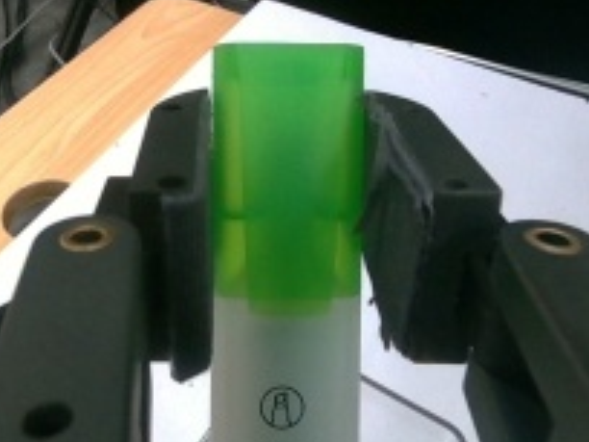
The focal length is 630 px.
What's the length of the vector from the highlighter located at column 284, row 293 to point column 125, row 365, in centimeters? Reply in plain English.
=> The segment joining the highlighter located at column 284, row 293 and point column 125, row 365 has a length of 4.1 cm.
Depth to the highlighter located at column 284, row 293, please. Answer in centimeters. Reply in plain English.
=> From where the picture was taken, the highlighter located at column 284, row 293 is about 9.6 cm away.
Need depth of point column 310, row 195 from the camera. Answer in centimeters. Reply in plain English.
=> The z-distance from the camera to point column 310, row 195 is 9.7 cm.
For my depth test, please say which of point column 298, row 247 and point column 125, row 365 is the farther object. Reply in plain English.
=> Of point column 298, row 247 and point column 125, row 365, the one with the larger depth is point column 298, row 247.
